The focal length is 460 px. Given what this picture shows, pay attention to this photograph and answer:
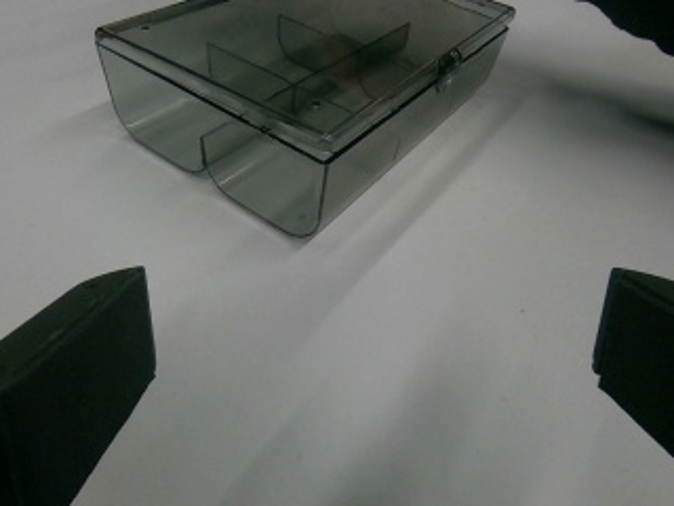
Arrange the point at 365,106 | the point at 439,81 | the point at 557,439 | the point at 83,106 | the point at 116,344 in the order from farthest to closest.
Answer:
1. the point at 83,106
2. the point at 439,81
3. the point at 365,106
4. the point at 557,439
5. the point at 116,344

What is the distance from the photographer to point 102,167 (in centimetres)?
21.0

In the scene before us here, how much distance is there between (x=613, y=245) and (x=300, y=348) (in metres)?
0.16

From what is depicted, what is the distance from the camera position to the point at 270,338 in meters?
0.16

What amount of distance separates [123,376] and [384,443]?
9.1 cm

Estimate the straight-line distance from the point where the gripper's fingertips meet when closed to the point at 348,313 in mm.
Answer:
62

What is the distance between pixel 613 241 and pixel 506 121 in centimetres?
10.4

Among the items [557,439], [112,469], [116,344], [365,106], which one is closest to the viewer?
[116,344]

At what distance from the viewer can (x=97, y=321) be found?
72 mm

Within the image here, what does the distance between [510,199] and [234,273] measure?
14.4cm

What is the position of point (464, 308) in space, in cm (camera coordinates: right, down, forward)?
(5.1, 2.2, 18.2)

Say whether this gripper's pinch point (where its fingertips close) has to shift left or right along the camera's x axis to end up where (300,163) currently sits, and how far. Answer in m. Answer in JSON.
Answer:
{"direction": "left", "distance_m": 0.022}

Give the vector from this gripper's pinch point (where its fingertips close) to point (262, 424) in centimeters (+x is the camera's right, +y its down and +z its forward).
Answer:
(-3.2, 4.6, 2.8)

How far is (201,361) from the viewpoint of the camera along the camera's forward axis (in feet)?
0.50

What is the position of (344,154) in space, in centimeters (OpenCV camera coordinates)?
(0.3, -3.5, 16.5)

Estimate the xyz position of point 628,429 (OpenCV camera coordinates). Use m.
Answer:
(0.100, 0.060, 0.156)

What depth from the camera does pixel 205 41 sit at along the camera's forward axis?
0.22 meters

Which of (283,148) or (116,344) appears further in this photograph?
(283,148)

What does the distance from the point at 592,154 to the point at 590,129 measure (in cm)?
3.0

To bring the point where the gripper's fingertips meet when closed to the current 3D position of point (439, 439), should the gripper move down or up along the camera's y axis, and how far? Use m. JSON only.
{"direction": "down", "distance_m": 0.052}

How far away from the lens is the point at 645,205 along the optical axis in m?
0.25

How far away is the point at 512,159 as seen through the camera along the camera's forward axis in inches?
10.16

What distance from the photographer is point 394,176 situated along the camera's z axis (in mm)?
234

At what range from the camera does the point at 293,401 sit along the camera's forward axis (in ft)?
0.49

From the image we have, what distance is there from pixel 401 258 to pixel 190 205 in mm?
95

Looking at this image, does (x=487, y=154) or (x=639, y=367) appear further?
(x=487, y=154)
